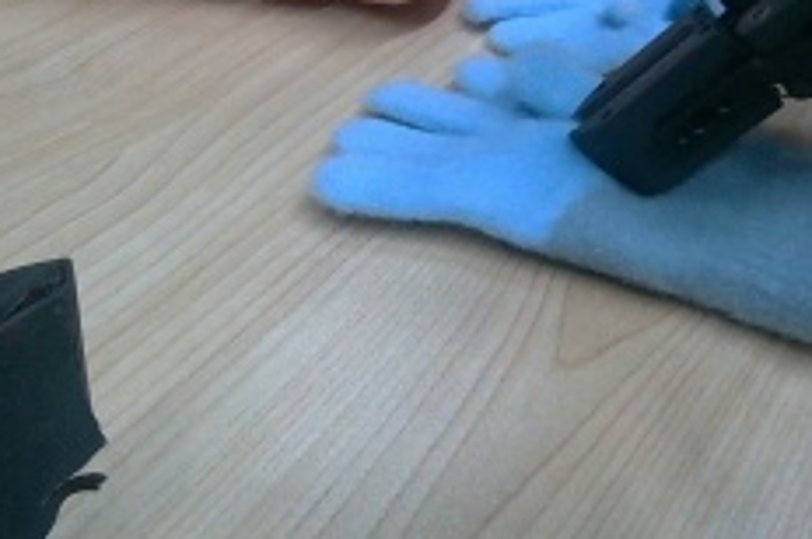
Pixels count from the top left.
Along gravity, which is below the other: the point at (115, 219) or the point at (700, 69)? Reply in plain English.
The point at (115, 219) is lower.

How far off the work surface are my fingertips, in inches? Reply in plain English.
The drop is 1.5 inches.

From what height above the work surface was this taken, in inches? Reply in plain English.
It's 4.9 inches up.

